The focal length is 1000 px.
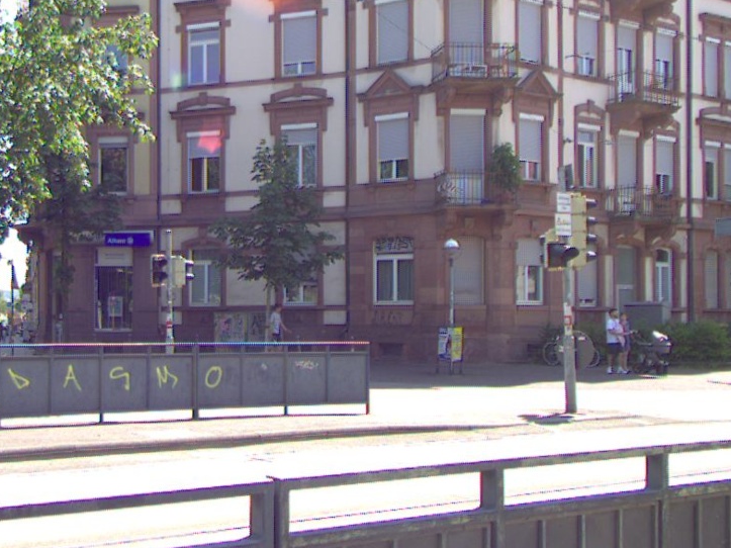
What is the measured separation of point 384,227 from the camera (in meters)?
32.2

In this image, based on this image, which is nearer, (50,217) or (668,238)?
(50,217)

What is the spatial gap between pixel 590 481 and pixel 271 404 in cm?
604

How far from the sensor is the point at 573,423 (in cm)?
1426

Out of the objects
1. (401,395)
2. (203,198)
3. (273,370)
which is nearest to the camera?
(273,370)

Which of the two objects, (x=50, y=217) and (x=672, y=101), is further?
(x=672, y=101)

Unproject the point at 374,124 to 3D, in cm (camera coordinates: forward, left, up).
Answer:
(3264, -20, 457)

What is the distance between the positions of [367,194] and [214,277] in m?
5.82

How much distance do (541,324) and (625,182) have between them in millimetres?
7321

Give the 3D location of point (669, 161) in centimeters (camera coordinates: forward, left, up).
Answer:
(3839, -1043, 380)

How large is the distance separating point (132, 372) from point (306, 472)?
14.2ft

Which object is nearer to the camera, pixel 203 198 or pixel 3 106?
pixel 3 106

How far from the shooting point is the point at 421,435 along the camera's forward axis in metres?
12.3

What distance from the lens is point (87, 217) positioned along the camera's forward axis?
3003cm

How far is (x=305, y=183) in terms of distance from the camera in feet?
96.2

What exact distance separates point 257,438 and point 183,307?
75.2 ft

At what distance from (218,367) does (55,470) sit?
4.95 metres

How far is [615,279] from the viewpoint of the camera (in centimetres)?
3660

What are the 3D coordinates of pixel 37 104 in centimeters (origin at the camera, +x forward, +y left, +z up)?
(1690, 573, 289)

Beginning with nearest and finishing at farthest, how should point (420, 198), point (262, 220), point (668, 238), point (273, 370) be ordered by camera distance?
point (273, 370) → point (262, 220) → point (420, 198) → point (668, 238)

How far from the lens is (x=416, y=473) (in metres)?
9.28

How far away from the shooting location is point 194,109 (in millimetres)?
34009

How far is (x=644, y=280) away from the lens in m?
37.3
